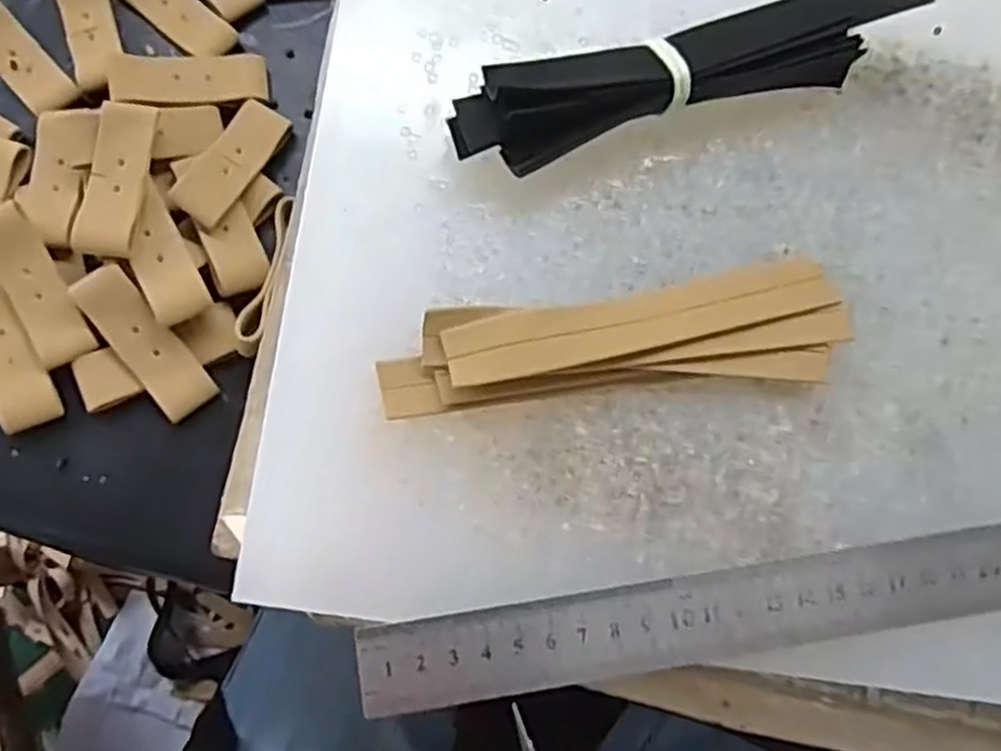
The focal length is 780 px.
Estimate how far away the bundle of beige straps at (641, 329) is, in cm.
25.5
